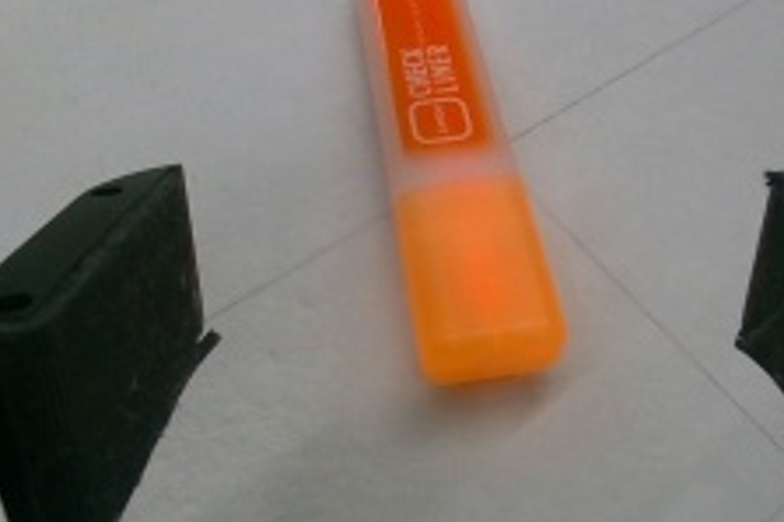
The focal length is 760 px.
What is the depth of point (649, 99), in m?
0.180
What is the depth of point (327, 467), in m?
0.136
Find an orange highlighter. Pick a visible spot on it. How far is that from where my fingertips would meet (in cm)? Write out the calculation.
Where the fingertips would meet: at (457, 254), depth: about 10.8 cm
Orange highlighter: at (477, 278), depth: about 13.5 cm
Forward = object depth - fingertip depth = 13.5 - 10.8 = 2.7 cm
Right of the fingertips: about 0.5 cm
Down from the fingertips: about 0.3 cm
Straight-line distance = sqrt(forward^2 + right^2 + down^2) = sqrt(2.7^2 + 0.5^2 + 0.3^2) = 2.8 cm
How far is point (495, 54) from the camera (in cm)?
18.6
